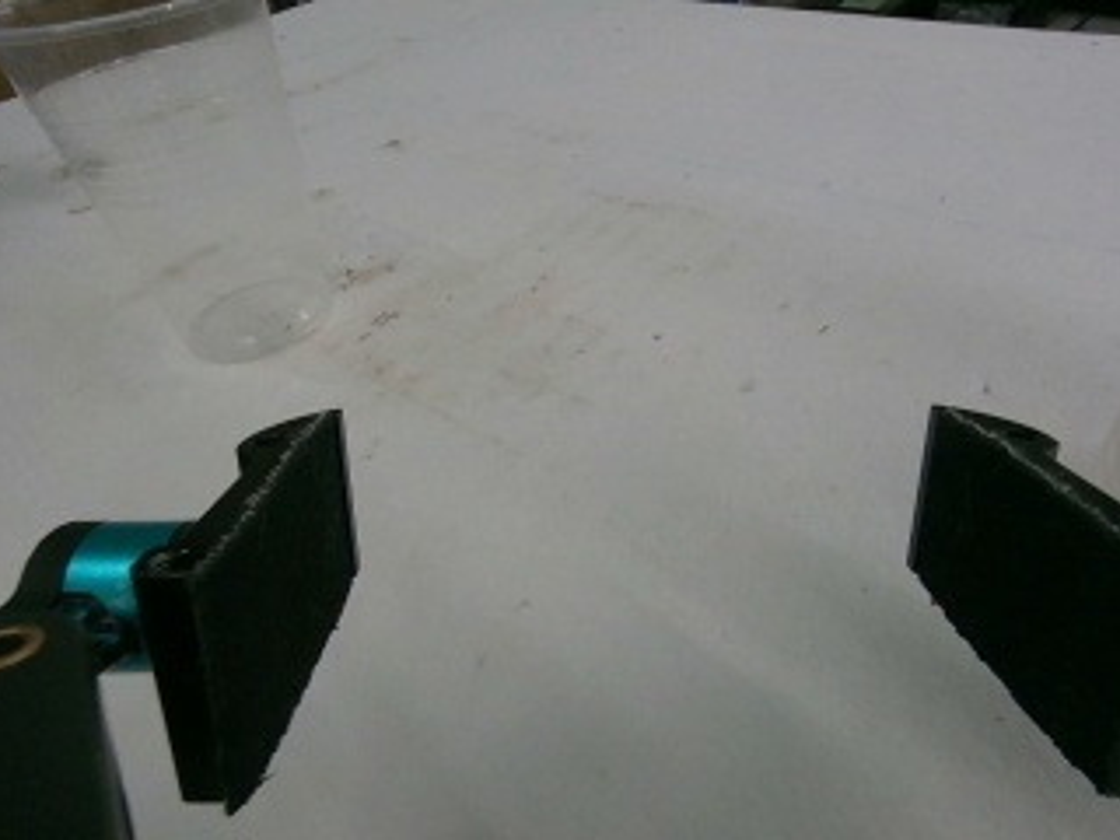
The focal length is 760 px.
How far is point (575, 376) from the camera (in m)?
0.20
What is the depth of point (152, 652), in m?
0.07
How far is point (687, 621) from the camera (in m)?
0.14
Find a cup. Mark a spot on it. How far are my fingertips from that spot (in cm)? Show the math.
Where the fingertips would meet: at (612, 477), depth ~ 11.2 cm
Cup: at (141, 78), depth ~ 16.8 cm
Forward = object depth - fingertip depth = 16.8 - 11.2 = 5.6 cm
Right of the fingertips ~ -10.0 cm
Down from the fingertips ~ -8.5 cm
Total distance = sqrt(forward**2 + right**2 + down**2) = sqrt(5.6**2 + (-10.0)**2 + (-8.5)**2) = 14.3 cm
